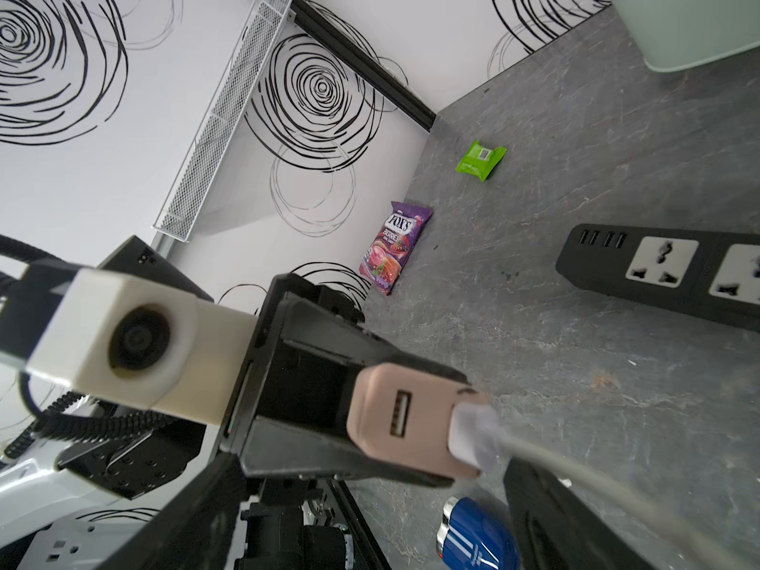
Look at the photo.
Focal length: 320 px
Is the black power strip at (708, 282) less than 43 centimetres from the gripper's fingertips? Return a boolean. true
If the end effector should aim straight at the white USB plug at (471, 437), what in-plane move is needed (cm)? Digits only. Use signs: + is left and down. [-2.7, -0.8]
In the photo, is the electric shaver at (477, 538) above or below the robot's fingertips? below
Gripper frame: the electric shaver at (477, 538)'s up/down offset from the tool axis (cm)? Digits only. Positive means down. 21.2
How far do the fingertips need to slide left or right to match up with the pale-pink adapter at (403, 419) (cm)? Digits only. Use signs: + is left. -0.7
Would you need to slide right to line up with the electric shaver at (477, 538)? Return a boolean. true
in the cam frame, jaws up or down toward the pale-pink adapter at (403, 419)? up
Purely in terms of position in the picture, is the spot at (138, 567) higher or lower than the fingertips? lower
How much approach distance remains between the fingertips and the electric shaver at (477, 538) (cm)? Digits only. 9.0
